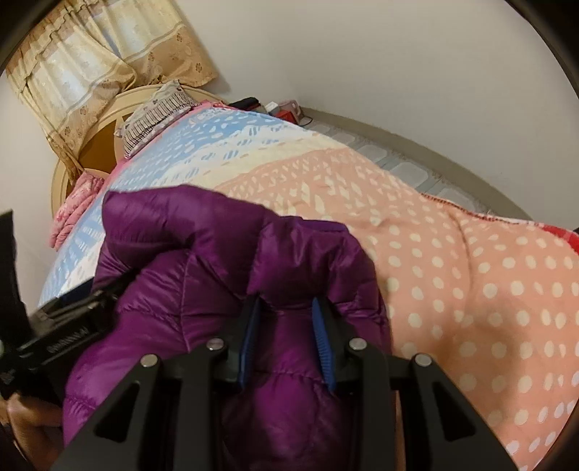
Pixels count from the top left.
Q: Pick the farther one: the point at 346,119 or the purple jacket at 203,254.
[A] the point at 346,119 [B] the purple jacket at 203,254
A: A
